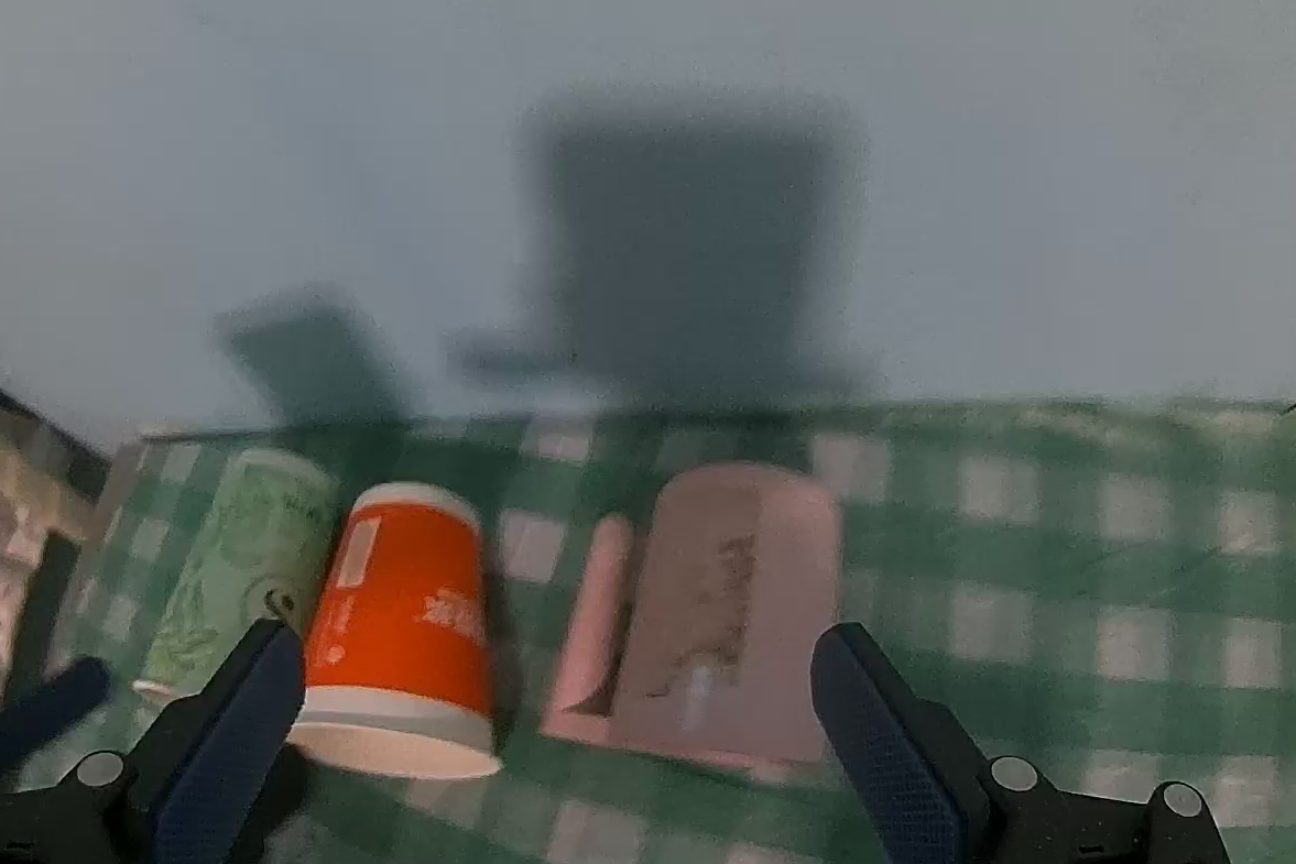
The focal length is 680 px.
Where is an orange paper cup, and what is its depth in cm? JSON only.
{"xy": [399, 646], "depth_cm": 23.1}
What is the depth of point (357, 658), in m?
0.225
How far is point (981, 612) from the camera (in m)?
0.224
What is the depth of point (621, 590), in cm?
27.2
